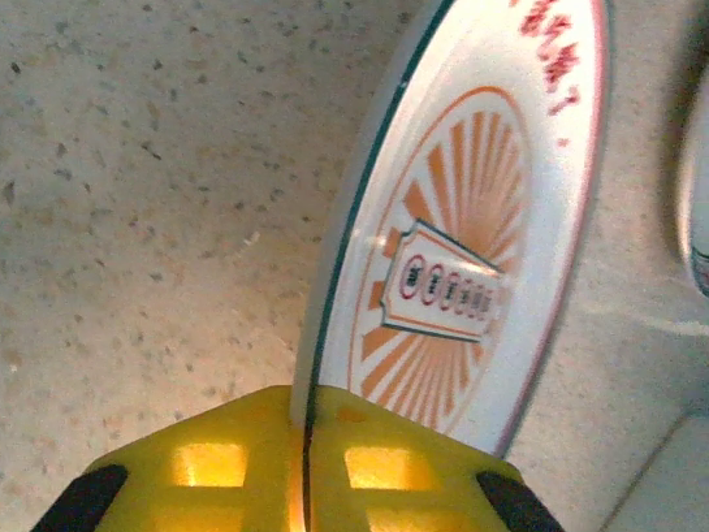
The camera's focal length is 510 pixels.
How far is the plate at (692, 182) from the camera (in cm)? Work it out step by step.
Physical span ≈ 9.6 cm
Opposite edges: (693, 100), (693, 284)
Apparent span = 284 − 100 = 184 px
Depth = focal length × physical span / apparent span = 510 × 9.6 / 184 = 26.6 cm
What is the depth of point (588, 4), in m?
0.14
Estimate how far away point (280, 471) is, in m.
0.06
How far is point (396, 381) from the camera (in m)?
0.14
